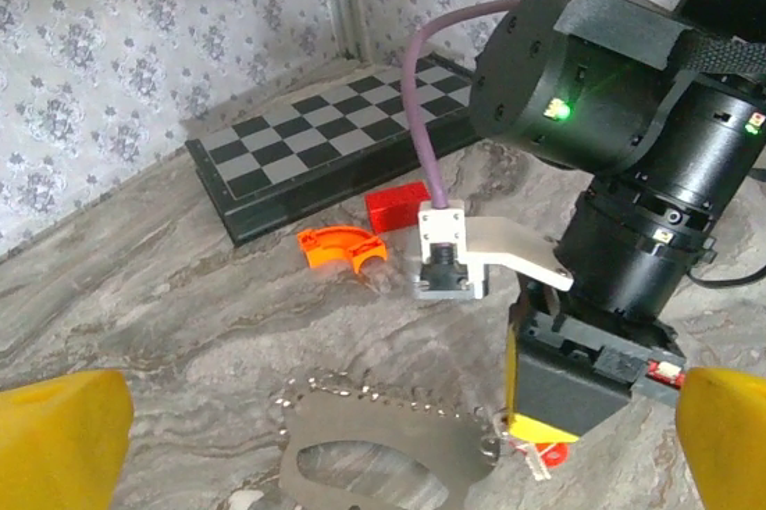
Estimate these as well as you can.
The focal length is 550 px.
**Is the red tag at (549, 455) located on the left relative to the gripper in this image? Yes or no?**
No.

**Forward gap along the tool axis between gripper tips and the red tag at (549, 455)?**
Around 14.7 cm forward.

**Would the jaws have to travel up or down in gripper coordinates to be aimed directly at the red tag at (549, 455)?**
You'd move down.

